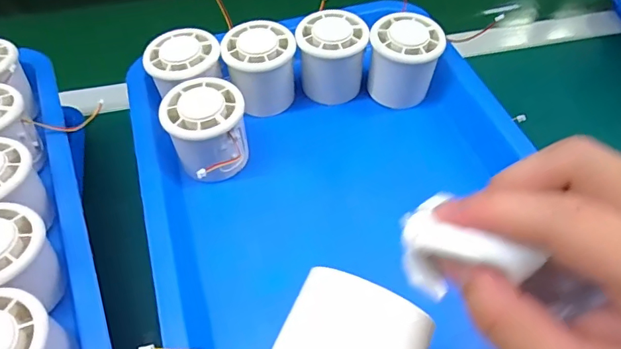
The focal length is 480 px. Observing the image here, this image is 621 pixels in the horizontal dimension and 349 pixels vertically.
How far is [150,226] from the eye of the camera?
0.985ft

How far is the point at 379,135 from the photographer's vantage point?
389 millimetres

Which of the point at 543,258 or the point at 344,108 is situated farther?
the point at 344,108

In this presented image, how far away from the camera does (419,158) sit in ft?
1.202

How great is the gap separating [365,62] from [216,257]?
197mm

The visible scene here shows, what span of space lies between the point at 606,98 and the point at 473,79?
0.247m

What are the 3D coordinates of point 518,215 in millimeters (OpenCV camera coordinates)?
(67, 13, 153)

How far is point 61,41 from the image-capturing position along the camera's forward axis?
1261 millimetres

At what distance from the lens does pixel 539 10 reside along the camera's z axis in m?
1.002

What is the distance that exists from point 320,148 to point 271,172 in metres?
0.046

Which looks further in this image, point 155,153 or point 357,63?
point 357,63

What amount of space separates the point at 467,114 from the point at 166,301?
25.0 cm

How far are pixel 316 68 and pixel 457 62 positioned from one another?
0.374 ft

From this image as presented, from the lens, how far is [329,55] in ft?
1.188

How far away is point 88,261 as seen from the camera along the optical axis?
11.44 inches

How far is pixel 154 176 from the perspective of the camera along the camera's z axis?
12.81 inches

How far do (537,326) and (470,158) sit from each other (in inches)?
8.07

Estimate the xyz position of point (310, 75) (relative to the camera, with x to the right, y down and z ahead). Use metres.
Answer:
(0.000, -0.080, 0.382)

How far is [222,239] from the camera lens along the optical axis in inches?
13.03

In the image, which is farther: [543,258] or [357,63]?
[357,63]

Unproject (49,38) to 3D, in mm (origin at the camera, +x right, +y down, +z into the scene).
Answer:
(-676, -355, 1239)

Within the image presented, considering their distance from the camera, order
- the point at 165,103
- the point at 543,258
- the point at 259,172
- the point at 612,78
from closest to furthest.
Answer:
the point at 543,258
the point at 165,103
the point at 259,172
the point at 612,78

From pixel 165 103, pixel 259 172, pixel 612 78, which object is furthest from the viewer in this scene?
pixel 612 78
